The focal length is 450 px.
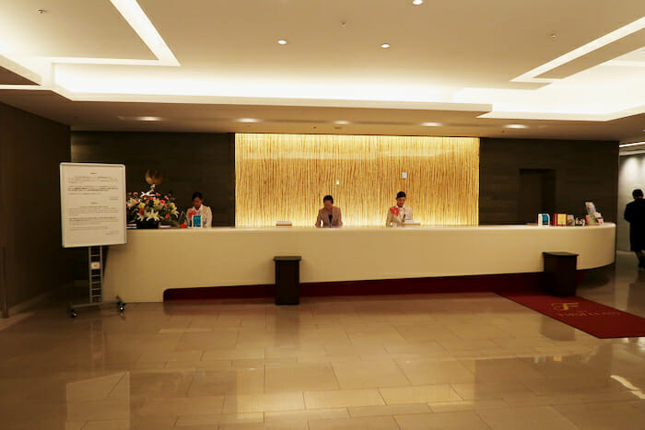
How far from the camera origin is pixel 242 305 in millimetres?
6613

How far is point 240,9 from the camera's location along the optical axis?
4223 mm

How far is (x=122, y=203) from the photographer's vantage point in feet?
20.7

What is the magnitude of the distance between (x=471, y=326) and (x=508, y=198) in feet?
19.9

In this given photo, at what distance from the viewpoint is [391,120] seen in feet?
26.2

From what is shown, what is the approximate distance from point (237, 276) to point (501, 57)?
4.74 metres

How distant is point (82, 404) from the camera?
11.5ft

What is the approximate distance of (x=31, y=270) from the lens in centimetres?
688

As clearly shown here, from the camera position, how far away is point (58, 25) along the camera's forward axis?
4449mm

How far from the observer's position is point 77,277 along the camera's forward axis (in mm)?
8453

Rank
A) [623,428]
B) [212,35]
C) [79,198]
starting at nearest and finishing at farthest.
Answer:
[623,428]
[212,35]
[79,198]

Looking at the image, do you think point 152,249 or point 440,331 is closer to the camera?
point 440,331

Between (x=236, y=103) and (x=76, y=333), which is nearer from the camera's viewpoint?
(x=76, y=333)

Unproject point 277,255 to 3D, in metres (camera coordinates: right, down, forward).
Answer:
(-0.68, 0.62, 6.88)

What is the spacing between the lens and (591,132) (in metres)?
9.53

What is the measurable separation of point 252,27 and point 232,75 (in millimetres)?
2070

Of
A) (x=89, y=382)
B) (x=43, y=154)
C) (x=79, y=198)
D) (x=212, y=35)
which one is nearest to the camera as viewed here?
(x=89, y=382)

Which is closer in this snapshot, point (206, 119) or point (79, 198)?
point (79, 198)

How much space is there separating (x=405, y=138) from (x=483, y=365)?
22.8ft

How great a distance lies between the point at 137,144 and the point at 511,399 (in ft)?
27.9

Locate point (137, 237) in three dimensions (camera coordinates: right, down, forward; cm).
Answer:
(-272, 33, 663)

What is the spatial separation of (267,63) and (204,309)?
3517 mm

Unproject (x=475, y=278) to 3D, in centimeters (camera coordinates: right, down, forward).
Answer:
(258, 107, 757)
